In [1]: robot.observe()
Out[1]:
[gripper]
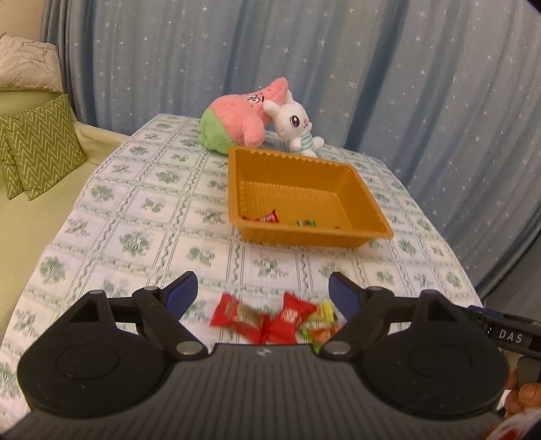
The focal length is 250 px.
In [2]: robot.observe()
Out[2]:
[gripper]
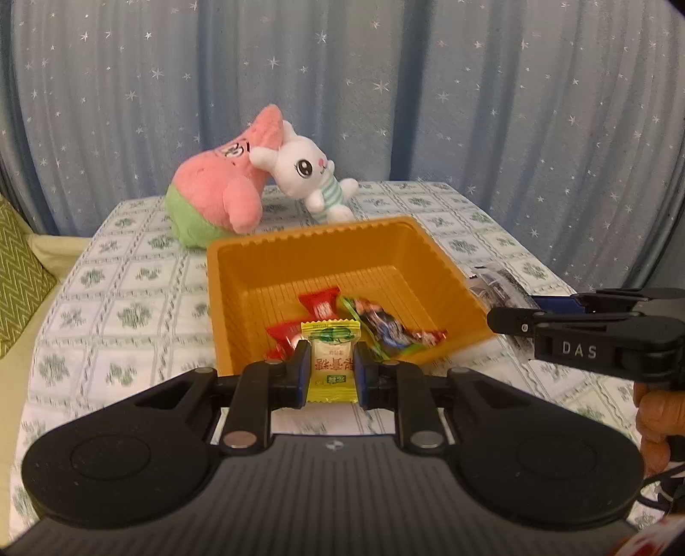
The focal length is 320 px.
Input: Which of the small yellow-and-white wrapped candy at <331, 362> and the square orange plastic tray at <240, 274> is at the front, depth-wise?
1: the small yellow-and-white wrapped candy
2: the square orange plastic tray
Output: 1: the small yellow-and-white wrapped candy
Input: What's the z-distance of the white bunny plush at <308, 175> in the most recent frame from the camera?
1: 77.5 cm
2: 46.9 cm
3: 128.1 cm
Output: 2: 46.9 cm
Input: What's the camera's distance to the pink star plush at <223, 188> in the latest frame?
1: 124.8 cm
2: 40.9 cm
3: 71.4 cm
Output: 2: 40.9 cm
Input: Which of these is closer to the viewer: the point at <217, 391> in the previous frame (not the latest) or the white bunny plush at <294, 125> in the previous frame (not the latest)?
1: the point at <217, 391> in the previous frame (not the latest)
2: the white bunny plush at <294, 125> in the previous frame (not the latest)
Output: 1: the point at <217, 391> in the previous frame (not the latest)
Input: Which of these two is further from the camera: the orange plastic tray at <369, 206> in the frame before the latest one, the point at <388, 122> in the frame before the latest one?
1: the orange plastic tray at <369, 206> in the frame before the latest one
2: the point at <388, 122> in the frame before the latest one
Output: 2: the point at <388, 122> in the frame before the latest one
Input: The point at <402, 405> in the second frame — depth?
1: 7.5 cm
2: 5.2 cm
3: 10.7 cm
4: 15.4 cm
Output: 1: 7.5 cm
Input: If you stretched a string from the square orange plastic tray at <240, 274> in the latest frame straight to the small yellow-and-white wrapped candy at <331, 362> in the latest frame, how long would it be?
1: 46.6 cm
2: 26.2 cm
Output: 2: 26.2 cm
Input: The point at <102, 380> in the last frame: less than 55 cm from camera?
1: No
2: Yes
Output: 2: Yes
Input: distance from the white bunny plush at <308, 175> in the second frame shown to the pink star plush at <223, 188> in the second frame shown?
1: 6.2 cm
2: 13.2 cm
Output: 2: 13.2 cm
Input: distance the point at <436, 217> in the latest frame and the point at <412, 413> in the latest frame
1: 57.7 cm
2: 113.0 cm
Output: 1: 57.7 cm
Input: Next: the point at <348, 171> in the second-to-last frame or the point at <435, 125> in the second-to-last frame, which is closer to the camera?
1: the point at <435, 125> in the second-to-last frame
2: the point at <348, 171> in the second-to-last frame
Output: 2: the point at <348, 171> in the second-to-last frame
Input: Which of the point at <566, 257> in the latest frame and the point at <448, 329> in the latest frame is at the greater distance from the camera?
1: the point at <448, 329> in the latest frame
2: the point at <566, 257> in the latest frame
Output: 2: the point at <566, 257> in the latest frame
